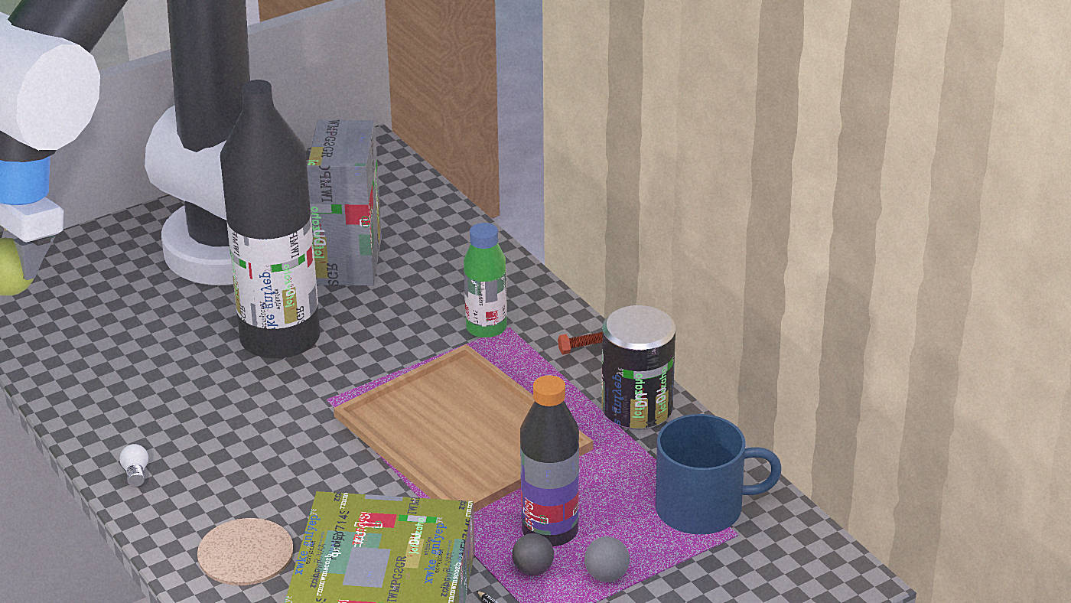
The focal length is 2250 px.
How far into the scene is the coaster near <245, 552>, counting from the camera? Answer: ~2.16 m
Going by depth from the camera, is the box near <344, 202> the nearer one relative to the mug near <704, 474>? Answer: no
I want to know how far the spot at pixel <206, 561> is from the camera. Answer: ~2.15 m
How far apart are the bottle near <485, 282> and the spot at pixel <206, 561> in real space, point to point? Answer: ~0.45 m
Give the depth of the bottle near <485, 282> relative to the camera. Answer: ~2.40 m
